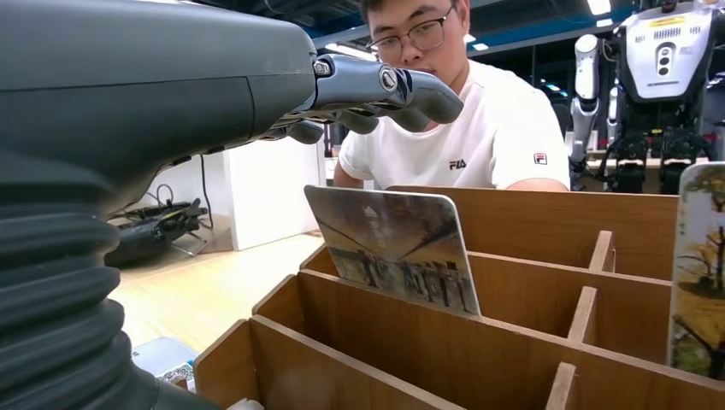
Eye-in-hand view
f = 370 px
**Question:** What's the depth of point (605, 45) in this frame? Reply in plain English.
**Answer:** I'd say 1.66 m.

